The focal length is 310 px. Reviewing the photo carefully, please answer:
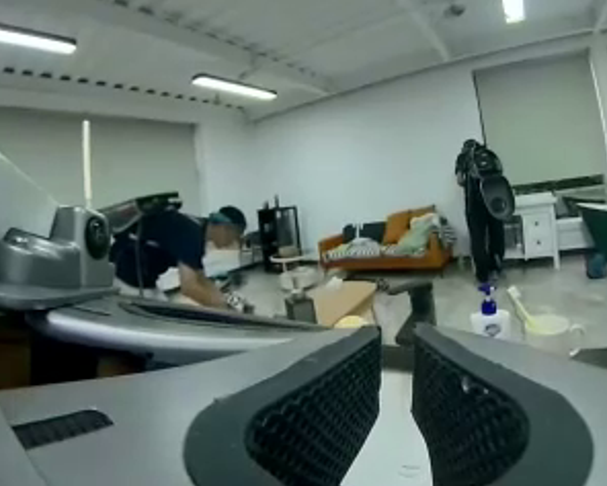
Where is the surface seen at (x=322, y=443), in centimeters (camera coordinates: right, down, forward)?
(0.3, 6.0, 8.9)

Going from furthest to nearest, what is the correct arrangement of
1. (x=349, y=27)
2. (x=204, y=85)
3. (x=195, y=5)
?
(x=204, y=85), (x=349, y=27), (x=195, y=5)

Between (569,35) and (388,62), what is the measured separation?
7.967 ft

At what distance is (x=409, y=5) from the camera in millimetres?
2031

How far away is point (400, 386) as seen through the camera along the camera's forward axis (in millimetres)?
581

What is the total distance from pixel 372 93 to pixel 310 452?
459.8cm

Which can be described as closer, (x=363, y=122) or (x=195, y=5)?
(x=195, y=5)

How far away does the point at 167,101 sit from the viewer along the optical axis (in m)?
4.397

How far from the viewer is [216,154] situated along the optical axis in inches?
200.73

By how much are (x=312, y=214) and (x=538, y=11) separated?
4196mm

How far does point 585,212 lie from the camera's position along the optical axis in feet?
7.869

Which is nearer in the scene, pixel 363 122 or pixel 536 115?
pixel 536 115

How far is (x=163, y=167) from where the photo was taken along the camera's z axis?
4.679m

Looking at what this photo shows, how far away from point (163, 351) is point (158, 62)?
13.551 feet

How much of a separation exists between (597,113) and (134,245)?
454.5cm

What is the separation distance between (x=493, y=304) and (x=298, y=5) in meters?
2.887

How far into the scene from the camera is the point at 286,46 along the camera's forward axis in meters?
3.120

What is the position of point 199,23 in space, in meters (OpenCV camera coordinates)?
(-1.102, -2.002, 2.539)

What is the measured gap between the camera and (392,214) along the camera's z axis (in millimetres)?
3998

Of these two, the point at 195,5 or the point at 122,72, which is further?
the point at 122,72

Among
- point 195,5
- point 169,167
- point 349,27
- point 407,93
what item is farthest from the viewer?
point 169,167

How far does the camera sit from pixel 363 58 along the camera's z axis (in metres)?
3.492

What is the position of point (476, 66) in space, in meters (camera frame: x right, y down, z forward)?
(2.145, -2.230, 3.097)
